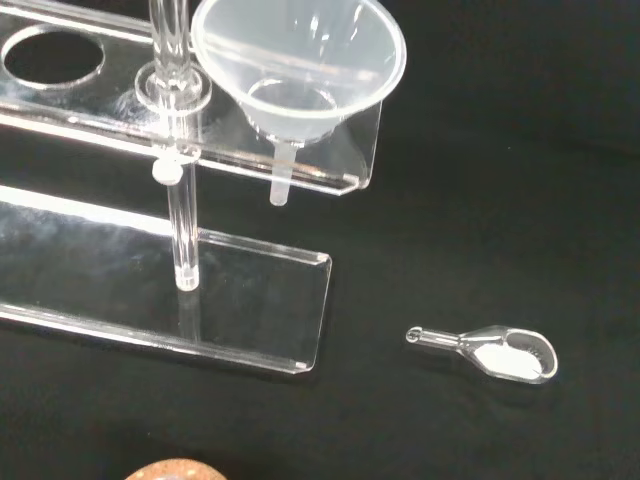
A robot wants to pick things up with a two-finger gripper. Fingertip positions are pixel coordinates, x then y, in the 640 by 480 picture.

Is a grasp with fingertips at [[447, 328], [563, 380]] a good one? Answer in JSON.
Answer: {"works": true}

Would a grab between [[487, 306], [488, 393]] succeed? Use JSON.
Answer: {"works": true}

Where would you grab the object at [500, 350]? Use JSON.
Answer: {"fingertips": [[447, 338], [560, 363]]}

